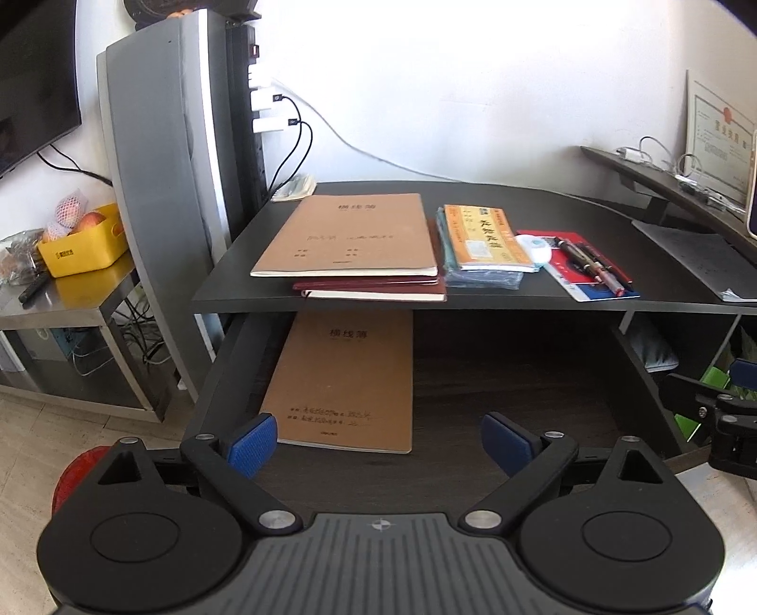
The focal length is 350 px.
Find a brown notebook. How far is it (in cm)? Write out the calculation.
Pixel: (340, 389)
Edges: (271, 380), (412, 381)
Size in the image = √((412 − 271)² + (381 − 380)²) = 141 px
Real size ≈ 18.3 cm
Depth = focal length × real size / size in the image = 350 × 18.3 / 141 = 45.4 cm
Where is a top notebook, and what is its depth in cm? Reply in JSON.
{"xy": [361, 233], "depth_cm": 40.3}
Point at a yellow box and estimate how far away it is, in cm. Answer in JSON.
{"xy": [93, 248], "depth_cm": 59.3}
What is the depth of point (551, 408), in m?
0.41
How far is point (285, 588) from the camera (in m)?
0.04
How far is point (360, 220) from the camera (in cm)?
43.9
